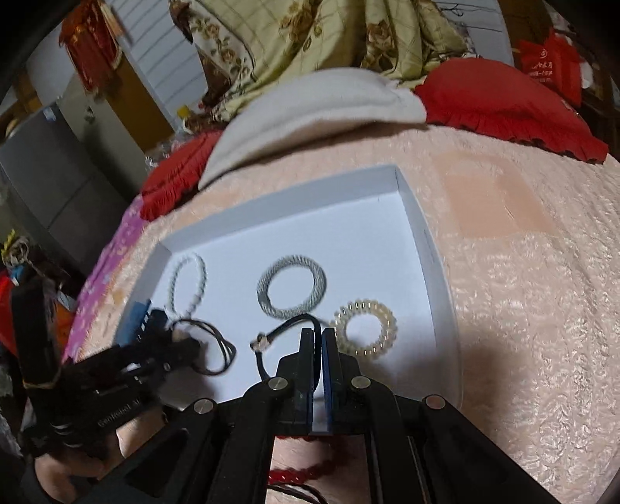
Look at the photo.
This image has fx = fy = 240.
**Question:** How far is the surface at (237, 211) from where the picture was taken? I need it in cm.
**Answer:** Approx. 26.0 cm

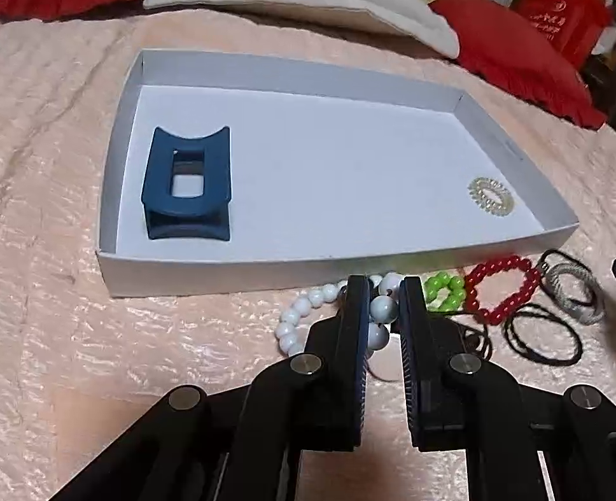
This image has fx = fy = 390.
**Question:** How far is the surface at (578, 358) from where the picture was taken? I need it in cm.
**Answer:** Approx. 21.1 cm

